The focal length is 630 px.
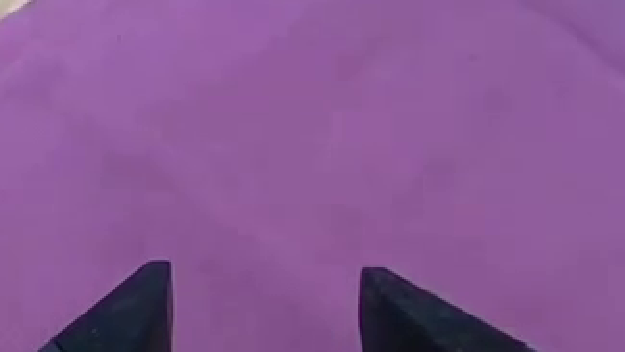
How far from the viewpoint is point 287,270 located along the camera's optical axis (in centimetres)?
15.5

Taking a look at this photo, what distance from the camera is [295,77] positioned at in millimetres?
175

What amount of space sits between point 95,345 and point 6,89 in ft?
0.36

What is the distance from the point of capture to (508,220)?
0.17 metres

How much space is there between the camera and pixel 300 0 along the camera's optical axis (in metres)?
0.18

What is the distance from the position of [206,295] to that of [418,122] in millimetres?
76

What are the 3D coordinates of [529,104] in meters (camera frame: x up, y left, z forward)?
(0.020, -0.060, 0.189)

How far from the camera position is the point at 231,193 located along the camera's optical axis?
0.16 meters

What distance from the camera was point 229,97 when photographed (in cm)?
16.8

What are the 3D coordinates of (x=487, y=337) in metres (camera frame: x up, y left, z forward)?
(-0.020, -0.022, 0.083)

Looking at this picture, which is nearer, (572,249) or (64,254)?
(64,254)

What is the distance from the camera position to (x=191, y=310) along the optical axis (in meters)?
0.15

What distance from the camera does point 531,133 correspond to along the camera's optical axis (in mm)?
186

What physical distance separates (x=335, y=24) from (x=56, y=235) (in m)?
0.10

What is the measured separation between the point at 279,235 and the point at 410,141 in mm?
46

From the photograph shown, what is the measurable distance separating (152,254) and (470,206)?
0.276 ft

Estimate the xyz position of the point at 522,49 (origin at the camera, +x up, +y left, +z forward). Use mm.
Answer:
(37, -60, 195)

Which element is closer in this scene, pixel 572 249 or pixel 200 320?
pixel 200 320

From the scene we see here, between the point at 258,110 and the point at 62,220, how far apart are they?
0.06 metres

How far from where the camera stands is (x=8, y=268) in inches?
5.47

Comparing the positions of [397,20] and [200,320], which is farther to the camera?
[397,20]
